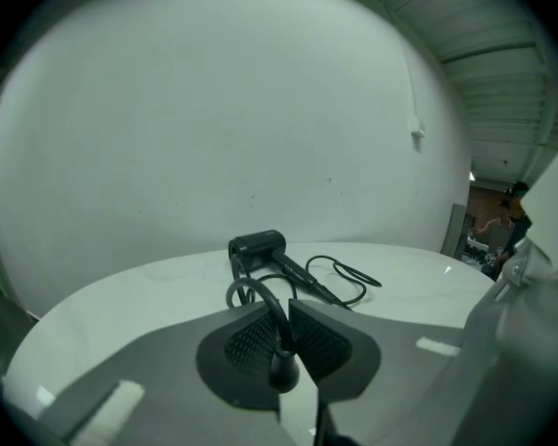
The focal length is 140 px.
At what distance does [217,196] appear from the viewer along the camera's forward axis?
1.224 ft

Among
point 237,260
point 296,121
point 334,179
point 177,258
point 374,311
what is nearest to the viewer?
point 374,311

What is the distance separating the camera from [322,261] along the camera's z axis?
343 millimetres

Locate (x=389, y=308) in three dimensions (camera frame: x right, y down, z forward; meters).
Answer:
(0.194, 0.149, 0.192)

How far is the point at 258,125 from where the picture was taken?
35.4cm

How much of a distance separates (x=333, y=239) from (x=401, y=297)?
11.99 inches

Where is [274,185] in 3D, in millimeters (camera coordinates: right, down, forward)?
(-14, -106, 407)

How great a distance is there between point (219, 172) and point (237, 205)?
0.101m

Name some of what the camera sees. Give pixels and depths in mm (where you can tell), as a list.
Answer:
- cord (346, 276)
- dryer (258, 248): 286 mm

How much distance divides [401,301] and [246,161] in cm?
48.2

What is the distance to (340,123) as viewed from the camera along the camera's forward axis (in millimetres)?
408

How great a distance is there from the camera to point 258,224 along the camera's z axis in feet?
1.372

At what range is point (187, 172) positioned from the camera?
0.338 meters

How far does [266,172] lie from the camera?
15.46 inches

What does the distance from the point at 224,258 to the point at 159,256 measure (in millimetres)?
226

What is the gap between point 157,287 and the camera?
0.205m

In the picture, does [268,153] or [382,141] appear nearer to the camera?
[268,153]

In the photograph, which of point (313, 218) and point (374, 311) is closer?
point (374, 311)
